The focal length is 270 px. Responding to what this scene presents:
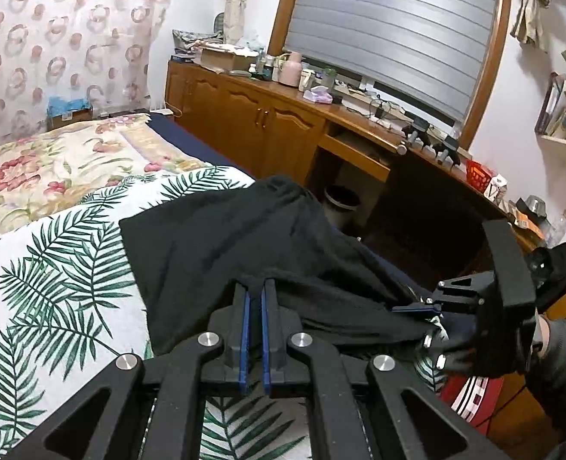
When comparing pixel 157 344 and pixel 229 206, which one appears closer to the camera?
pixel 157 344

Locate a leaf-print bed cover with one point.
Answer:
[26,299]

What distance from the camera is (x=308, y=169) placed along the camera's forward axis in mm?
1391

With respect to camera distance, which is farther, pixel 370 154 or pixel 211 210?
pixel 370 154

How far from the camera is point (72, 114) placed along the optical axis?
1.173 m

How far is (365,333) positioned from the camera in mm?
196

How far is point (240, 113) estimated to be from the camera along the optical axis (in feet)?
4.902

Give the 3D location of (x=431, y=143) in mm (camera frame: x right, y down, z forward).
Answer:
(793, -441, 1195)

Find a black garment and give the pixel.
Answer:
(241,235)

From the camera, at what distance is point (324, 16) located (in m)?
1.333

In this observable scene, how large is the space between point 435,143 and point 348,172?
0.567 m

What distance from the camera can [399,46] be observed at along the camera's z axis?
1188mm

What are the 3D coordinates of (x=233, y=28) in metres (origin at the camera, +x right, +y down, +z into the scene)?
(-0.335, -1.529, 1.570)

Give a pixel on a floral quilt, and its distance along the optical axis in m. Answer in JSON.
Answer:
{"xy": [47, 166], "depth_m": 0.679}

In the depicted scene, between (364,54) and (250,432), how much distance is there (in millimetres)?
1792

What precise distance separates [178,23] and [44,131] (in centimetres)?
129.6

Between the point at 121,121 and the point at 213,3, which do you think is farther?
the point at 213,3

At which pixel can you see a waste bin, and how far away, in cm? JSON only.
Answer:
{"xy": [342, 200], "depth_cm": 160.1}

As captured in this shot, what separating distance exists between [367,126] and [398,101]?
38.7 centimetres

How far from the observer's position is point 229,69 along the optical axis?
1.449 m

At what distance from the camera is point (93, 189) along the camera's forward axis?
2.189 feet
